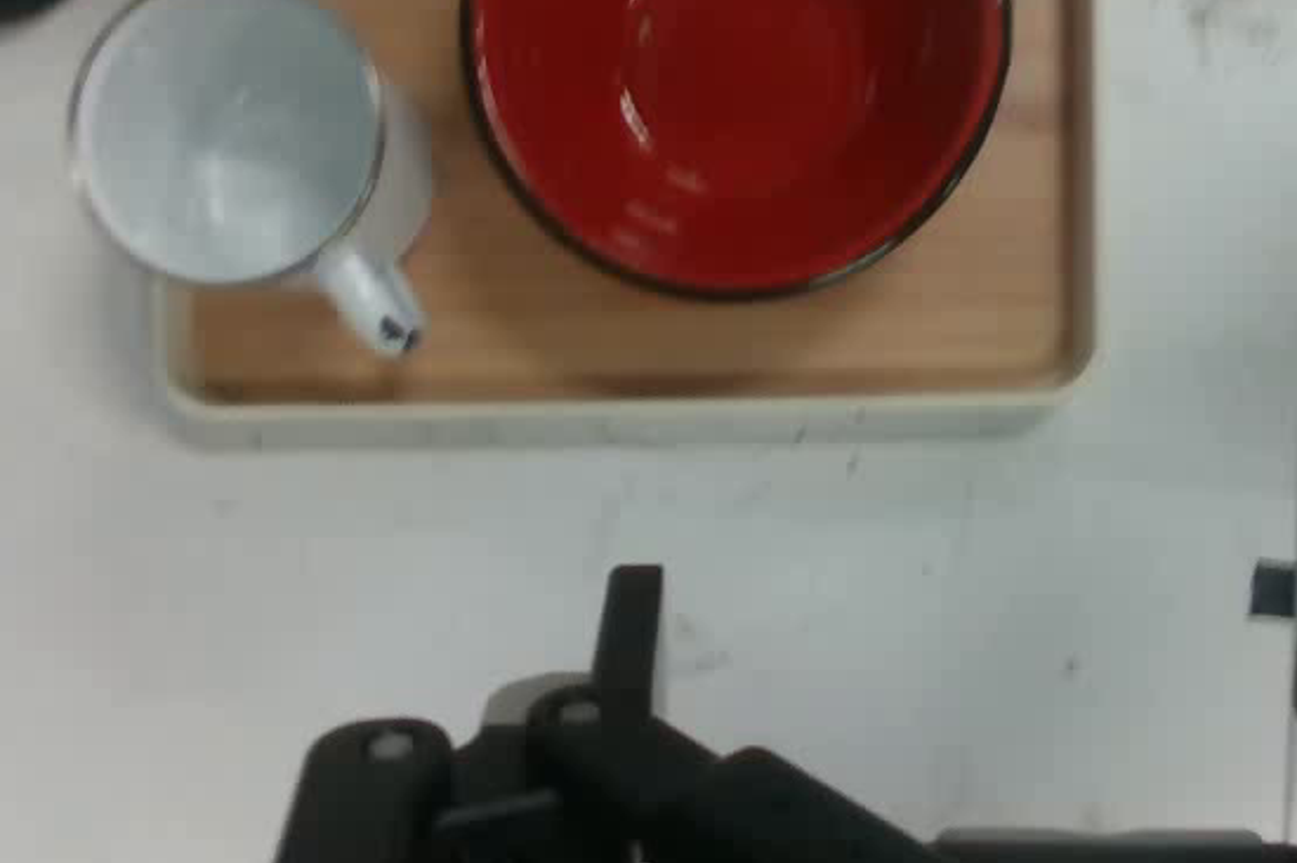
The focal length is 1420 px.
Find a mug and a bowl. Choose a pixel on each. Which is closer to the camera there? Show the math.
Mug: pixel (232, 135), depth ≈ 41.0 cm
Bowl: pixel (734, 31), depth ≈ 46.4 cm
Compare the depths: 41.0 < 46.4
Closer to the camera: mug
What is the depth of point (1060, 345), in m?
0.468
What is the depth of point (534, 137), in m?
0.429
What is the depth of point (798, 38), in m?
0.463
